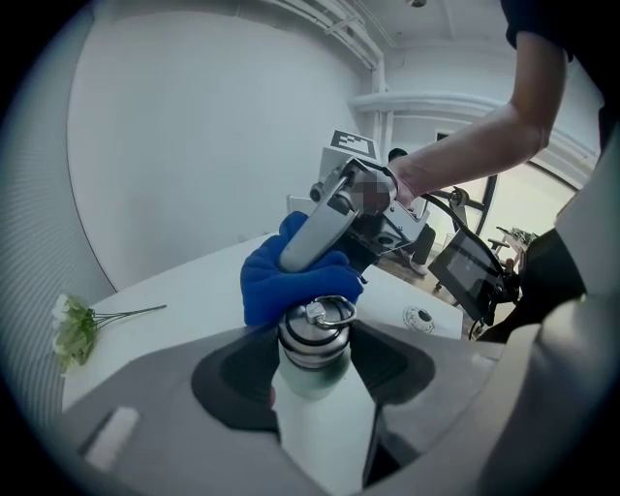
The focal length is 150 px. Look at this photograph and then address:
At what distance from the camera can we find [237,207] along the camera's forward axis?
1.207 m

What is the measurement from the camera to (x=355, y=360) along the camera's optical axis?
0.259ft

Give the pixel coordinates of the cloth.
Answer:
(290, 281)

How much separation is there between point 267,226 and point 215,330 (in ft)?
4.603

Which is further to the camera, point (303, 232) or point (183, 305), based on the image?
point (183, 305)

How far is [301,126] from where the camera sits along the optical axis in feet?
4.100

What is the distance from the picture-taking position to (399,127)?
1620 millimetres

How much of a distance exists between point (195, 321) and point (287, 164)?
59.76 inches

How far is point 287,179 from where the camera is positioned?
1.439 m

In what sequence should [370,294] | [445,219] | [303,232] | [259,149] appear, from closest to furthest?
1. [303,232]
2. [370,294]
3. [259,149]
4. [445,219]

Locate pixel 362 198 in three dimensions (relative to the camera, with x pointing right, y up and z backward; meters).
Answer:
(0.050, 0.049, -0.132)

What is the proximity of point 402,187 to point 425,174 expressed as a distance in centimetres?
4.0

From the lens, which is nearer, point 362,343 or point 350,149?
point 362,343

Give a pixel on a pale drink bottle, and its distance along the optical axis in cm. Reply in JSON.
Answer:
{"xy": [316, 373], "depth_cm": 8.1}

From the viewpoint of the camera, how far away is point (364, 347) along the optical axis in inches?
2.80

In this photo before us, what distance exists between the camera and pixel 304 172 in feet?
5.084

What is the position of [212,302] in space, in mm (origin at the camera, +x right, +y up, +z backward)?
(-199, -109, -253)

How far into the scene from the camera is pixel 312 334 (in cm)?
7.7

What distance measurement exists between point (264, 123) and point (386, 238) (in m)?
1.473
